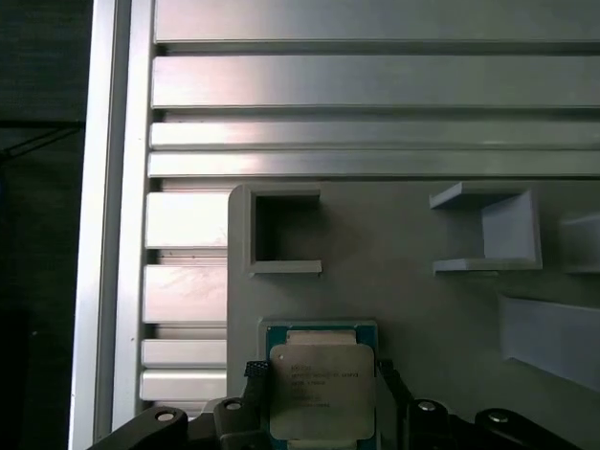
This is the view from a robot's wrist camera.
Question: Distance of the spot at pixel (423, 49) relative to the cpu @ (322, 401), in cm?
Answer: about 19.7 centimetres

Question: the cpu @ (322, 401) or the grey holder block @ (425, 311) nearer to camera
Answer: the cpu

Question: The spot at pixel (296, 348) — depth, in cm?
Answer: about 15.6 centimetres

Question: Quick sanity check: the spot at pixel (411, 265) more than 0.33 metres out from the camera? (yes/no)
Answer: no

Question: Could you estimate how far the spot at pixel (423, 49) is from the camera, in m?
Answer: about 0.221 metres

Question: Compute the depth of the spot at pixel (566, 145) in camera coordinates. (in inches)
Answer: about 8.4 inches

